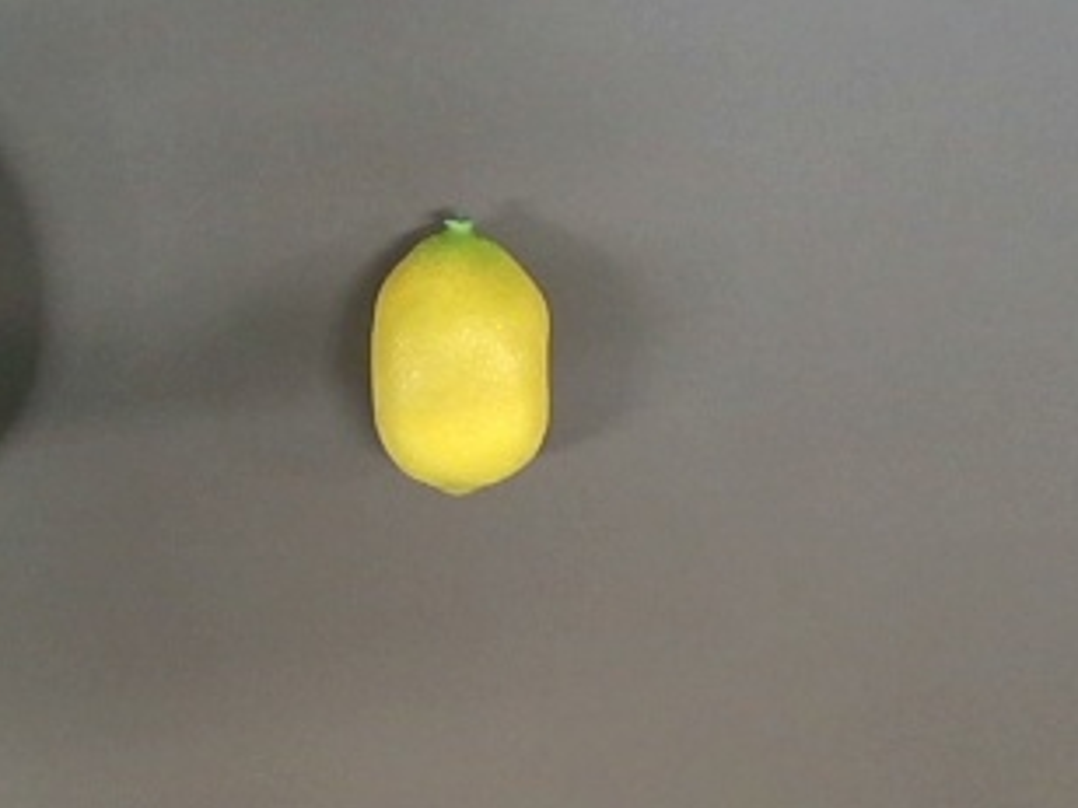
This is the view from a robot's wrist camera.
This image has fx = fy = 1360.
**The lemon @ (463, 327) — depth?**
Estimated at 422mm.

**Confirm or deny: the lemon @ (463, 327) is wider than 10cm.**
nope

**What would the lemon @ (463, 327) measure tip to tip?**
Roughly 90mm at its longest.

